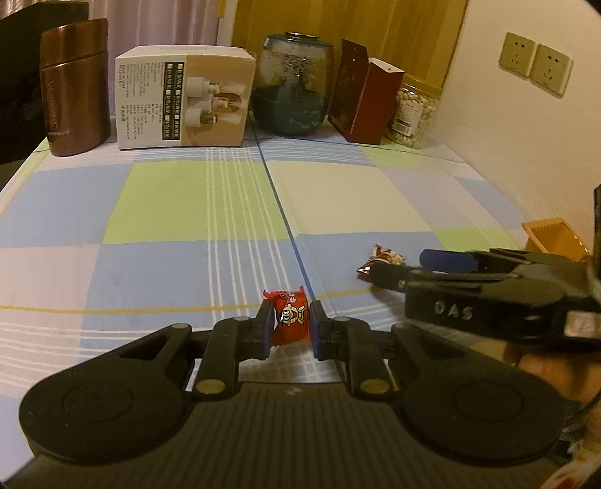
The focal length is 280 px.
(1) From the small red candy packet near (291,320), how far is the white carton near (184,98)?
Options: 17.7 inches | 12.0 inches | 5.5 inches | 8.1 inches
Solution: 12.0 inches
(2) distance from the wall near (526,150) to the open red box near (366,98)?
Options: 13.1 inches | 24.3 inches | 45.2 inches
Solution: 13.1 inches
(3) Tell me the distance from the camera to the small red candy packet near (291,320).
Options: 10.9 inches | 5.7 inches | 21.1 inches
Solution: 5.7 inches
(4) At what distance from the camera does the wall near (526,150) appear?
Options: 21.9 inches | 14.8 inches
Solution: 14.8 inches
(5) the depth at the brown flask near (73,88)?
Options: 5.5 inches | 17.1 inches | 9.7 inches | 3.1 inches
Solution: 9.7 inches
